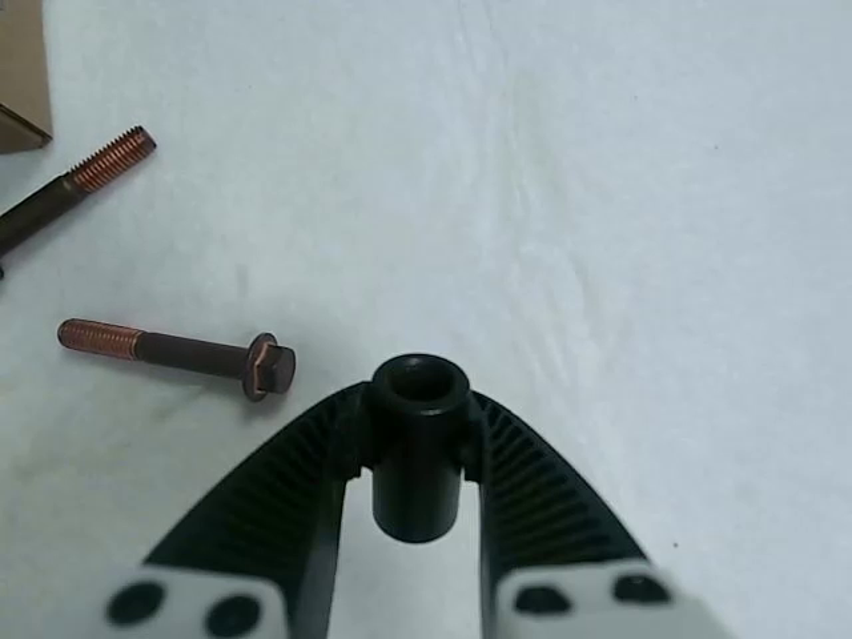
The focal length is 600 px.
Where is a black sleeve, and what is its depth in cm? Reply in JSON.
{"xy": [420, 459], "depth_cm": 12.4}
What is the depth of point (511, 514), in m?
0.095
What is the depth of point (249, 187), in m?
0.193
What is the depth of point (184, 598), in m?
0.074
